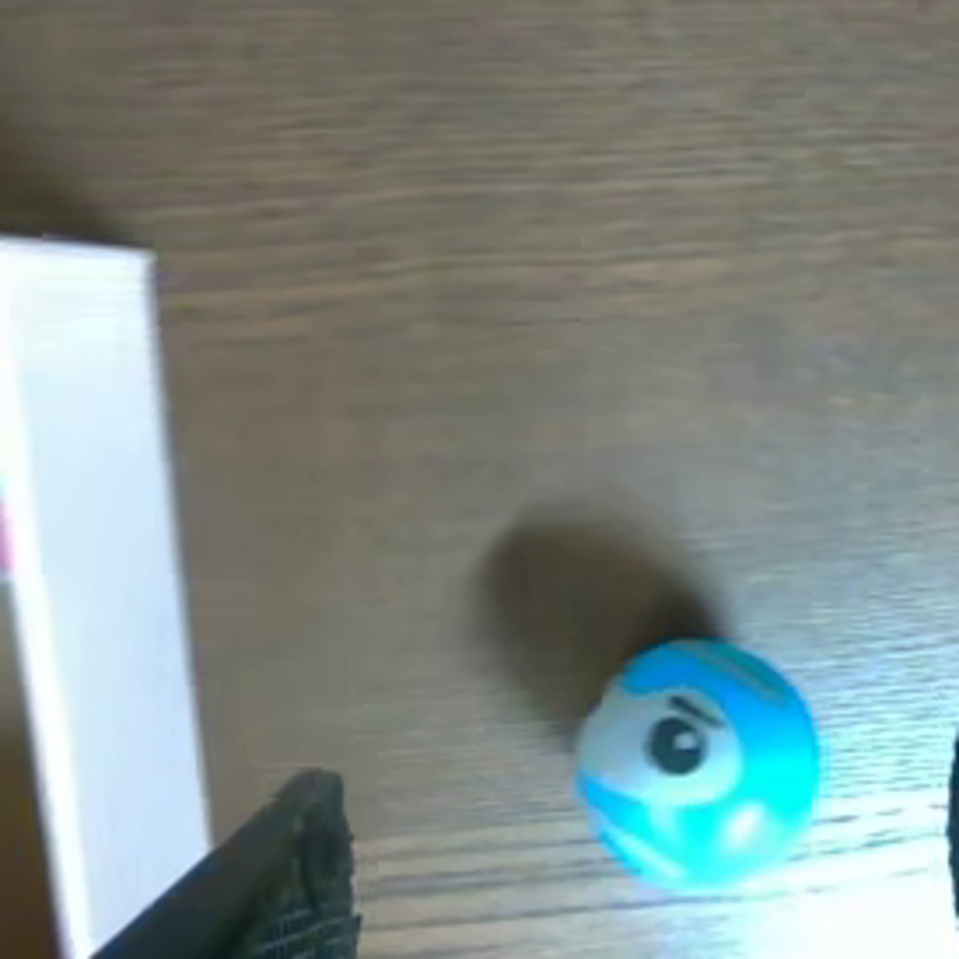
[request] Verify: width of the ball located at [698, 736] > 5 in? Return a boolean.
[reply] false
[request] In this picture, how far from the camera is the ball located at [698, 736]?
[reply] ~10.0 in
